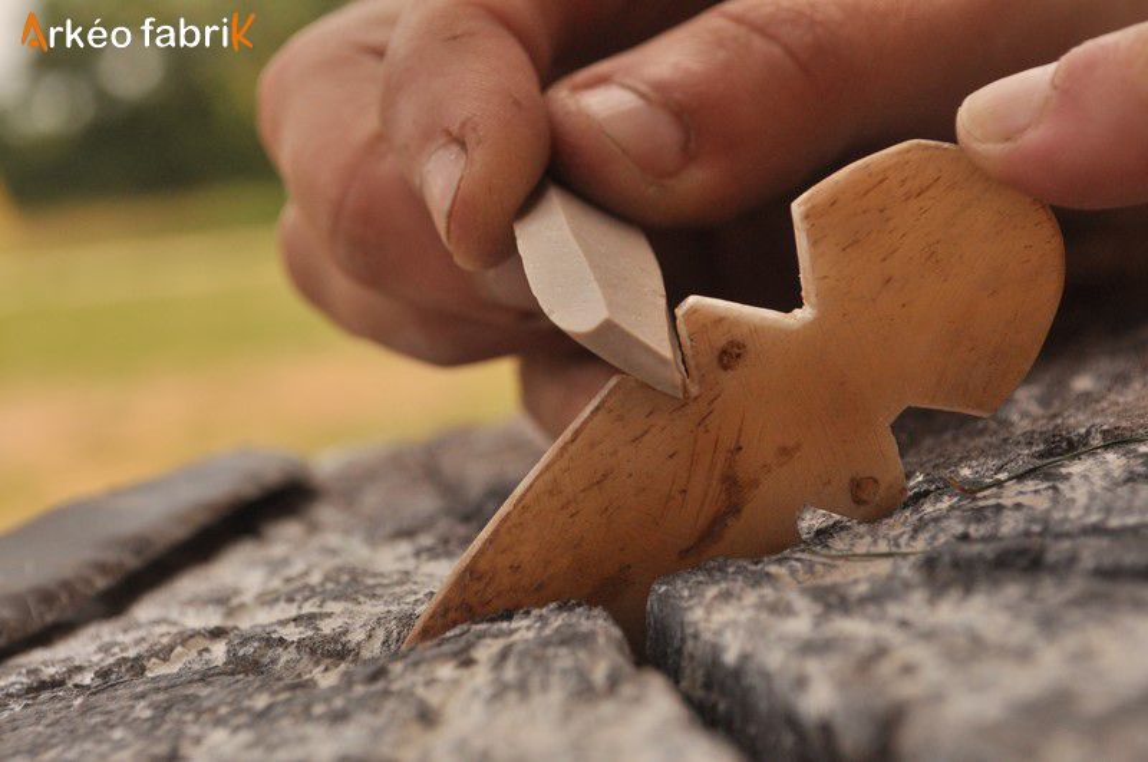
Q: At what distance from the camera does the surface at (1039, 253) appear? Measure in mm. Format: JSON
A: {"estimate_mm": 166}
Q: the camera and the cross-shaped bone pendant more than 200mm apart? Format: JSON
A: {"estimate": false}
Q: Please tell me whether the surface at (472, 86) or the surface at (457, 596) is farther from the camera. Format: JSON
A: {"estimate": "surface at (472, 86)"}
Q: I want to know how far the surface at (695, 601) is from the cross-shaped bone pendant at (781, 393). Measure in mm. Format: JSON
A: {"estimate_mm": 22}
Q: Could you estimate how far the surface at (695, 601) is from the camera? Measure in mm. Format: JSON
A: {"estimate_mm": 154}
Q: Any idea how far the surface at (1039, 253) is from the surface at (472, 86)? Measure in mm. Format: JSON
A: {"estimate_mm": 66}
